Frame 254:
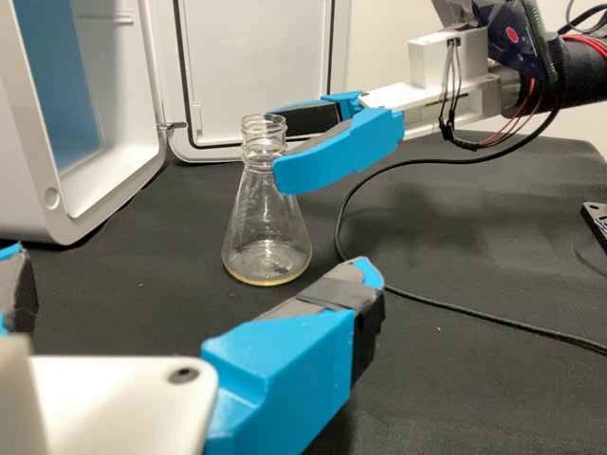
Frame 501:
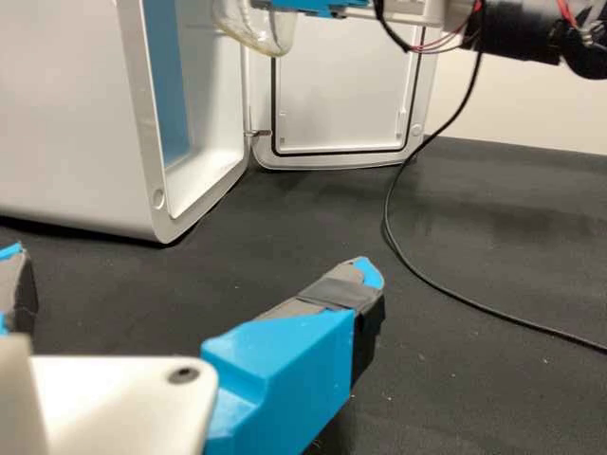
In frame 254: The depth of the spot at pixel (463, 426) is 243 millimeters.
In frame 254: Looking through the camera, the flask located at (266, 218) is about 328 millimeters away.
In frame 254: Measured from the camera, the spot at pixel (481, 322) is 322 millimeters away.
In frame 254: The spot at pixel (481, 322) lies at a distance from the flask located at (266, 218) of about 180 millimeters.
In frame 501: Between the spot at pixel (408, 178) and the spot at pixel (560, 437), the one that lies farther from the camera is the spot at pixel (408, 178).
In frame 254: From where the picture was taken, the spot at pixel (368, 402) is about 255 millimeters away.
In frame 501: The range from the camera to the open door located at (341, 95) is 602 millimeters.
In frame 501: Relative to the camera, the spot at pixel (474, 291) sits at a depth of 371 millimeters.
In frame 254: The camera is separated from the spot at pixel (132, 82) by 541 millimeters.
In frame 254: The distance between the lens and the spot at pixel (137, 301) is 333 millimeters.
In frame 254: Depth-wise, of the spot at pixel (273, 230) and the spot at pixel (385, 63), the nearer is the spot at pixel (273, 230).
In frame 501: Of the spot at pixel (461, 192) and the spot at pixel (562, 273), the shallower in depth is the spot at pixel (562, 273).
